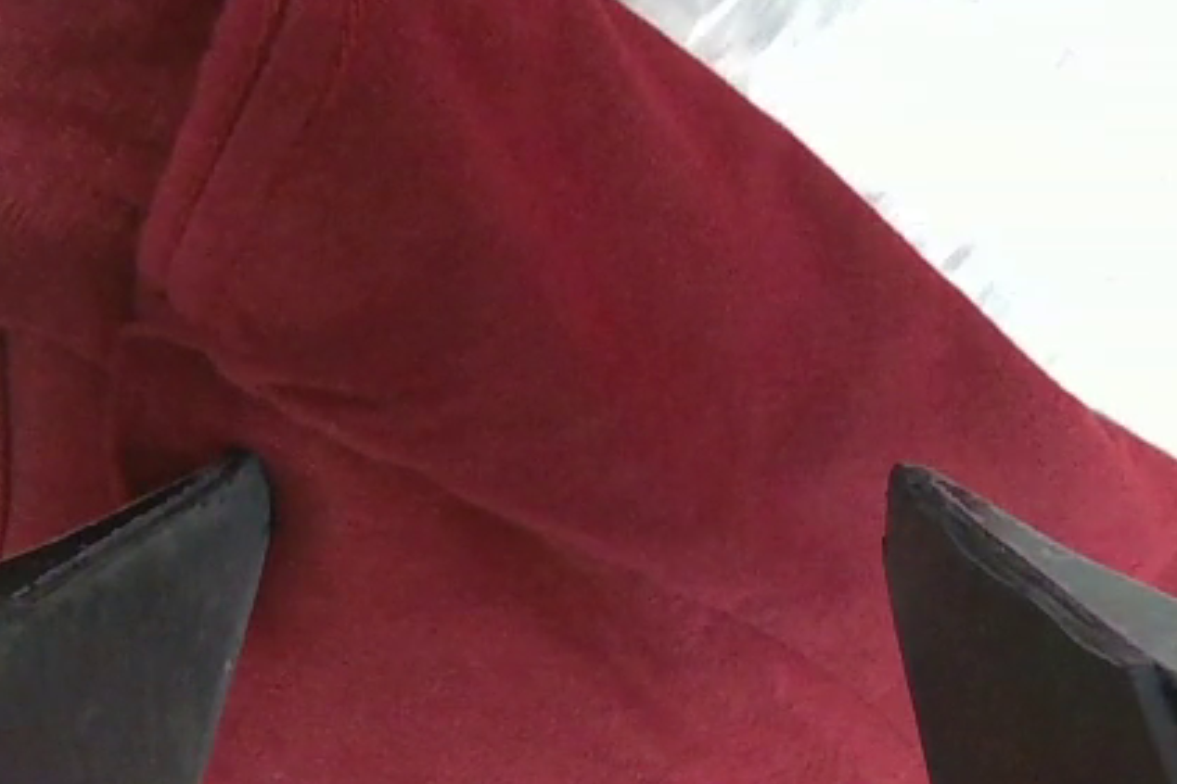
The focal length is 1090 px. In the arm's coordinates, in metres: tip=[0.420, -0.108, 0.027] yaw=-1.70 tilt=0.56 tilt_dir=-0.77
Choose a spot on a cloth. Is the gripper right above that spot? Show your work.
Cloth: at (254, 145)
Where the gripper would land: (561, 473)
Gap right in the picture ≈ -0.035 m
Gap up in the picture ≈ 0.049 m
Picture right, in the arm's axes = (cos(yaw), sin(yaw)) = (cos(-1.70), sin(-1.70)) = (-0.129, -0.992)
Picture up, in the arm's axes = (-sin(yaw), cos(yaw)) = (0.992, -0.129)
Move = gap right * picture right + gap up * picture up = -0.035 * (-0.129, -0.992) + 0.049 * (0.992, -0.129) = (0.053, 0.028) m
Goal = tip + move = (0.420, -0.108) + (0.053, 0.028) = (0.473, -0.080) m
Distance to move = sqrt(0.053^2 + 0.028^2) = 0.060 m
Lined up (within 0.02 m)? 0.060 >= 0.02, so no
